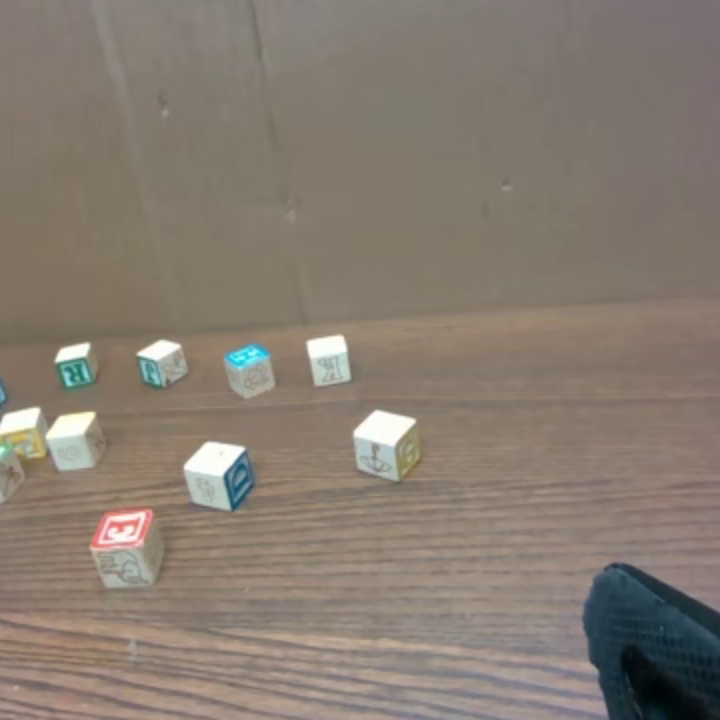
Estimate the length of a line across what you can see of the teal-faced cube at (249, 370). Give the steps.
True size ≈ 3.9 cm
Edges: (244, 348), (255, 395)
Size in the image = √((255 − 244)² + (395 − 348)²) = 48 px
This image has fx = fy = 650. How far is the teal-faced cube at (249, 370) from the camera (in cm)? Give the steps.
Depth = focal length × true size ÷ size in the image = 650 × 3.9 ÷ 48 = 52.8 cm
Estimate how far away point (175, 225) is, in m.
0.64
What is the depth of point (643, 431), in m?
0.40
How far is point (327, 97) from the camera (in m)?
0.55
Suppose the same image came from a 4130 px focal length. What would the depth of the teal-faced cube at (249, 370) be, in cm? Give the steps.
Depth = focal length × true size ÷ size in the image = 4130 × 3.9 ÷ 48 = 335.6 cm
